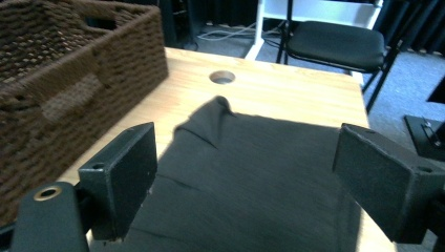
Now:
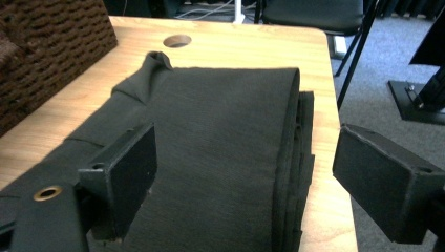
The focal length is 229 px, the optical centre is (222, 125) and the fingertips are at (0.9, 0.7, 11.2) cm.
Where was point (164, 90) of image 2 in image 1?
[231, 136]
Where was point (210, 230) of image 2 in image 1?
out of view
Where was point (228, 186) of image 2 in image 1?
[294, 230]
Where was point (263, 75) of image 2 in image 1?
[322, 131]
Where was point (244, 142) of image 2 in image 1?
[307, 192]
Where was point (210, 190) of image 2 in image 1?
[280, 233]
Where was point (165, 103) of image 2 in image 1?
[233, 148]
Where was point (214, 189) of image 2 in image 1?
[283, 232]
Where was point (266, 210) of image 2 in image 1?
out of view
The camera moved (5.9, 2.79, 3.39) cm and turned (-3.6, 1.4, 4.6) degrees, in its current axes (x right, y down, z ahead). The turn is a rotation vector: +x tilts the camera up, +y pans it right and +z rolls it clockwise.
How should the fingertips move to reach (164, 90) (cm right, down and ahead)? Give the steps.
Match in image 1: (231, 136)
Lens distortion: small
Without the rotation = (231, 136) rotated by (3.6, -1.4, -4.6) degrees = (226, 121)
Shift in x = 226 - 164 = 62 px
Pixels from centre = 226 - 222 = 4 px
Depth = (focal length * move right - pixels from centre * move ahead) / shift = (229 * 5.9 - 4 * 3.39) / 62 = (1351.1 - 13.56) / 62 = 1337.54 / 62 = 21.6 cm
Right of the camera = (x - centre x) * depth / focal length = (164 - 222) * 21.6 / 229 = -5.5 cm
Down from the camera = (y - centre y) * depth / focal length = (90 - 125) * 21.6 / 229 = -3.3 cm
From the fingertips = (right, down, depth) - fingertips = (-5.5, -3.3, 21.6) - (0.9, 0.7, 11.2) = (-6.4, -4.0, 10.4) cm
Between the fingers? no
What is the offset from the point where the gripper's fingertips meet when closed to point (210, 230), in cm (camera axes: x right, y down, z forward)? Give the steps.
Match in image 1: out of view, so can't triangulate
Depth by eye ≈ 14.1 cm
Right of the camera = (x - centre x) * depth / focal length = (210 - 222) * 14.1 / 229 = -0.7 cm
Down from the camera = (y - centre y) * depth / focal length = (230 - 125) * 14.1 / 229 = 6.5 cm
From the fingertips = (right, down, depth) - fingertips = (-0.7, 6.5, 14.1) - (0.9, 0.7, 11.2) = (-1.6, 5.8, 2.9) cm
Between the fingers? no
